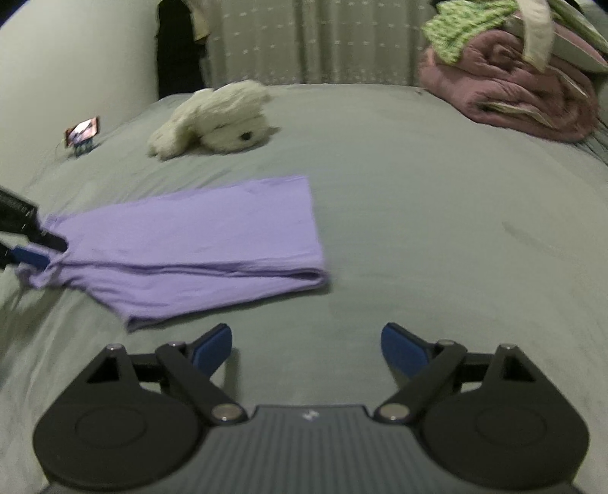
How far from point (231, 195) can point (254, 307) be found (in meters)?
0.153

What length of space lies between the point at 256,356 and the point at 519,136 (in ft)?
2.565

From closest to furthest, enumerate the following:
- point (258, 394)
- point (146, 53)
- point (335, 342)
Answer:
point (258, 394)
point (335, 342)
point (146, 53)

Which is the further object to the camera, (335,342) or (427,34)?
(427,34)

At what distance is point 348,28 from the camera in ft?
5.364

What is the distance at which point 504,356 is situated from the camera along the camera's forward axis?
73 millimetres

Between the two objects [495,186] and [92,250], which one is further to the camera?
[495,186]

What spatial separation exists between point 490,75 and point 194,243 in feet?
2.799

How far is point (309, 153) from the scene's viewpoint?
15.72 inches

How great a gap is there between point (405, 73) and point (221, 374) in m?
2.441

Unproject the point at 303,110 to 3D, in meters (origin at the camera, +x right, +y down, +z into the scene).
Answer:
(-0.016, -0.388, 0.651)

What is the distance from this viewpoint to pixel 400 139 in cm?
44.5

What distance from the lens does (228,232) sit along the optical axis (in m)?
0.239

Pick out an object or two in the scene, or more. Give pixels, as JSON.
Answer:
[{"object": "green patterned cloth", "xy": [467, 25]}]

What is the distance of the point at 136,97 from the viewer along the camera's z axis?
5.475ft

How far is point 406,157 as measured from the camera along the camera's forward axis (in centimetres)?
37.8

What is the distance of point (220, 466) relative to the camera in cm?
3.9

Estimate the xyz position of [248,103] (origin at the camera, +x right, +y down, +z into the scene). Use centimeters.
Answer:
(-10.1, -26.0, 40.3)
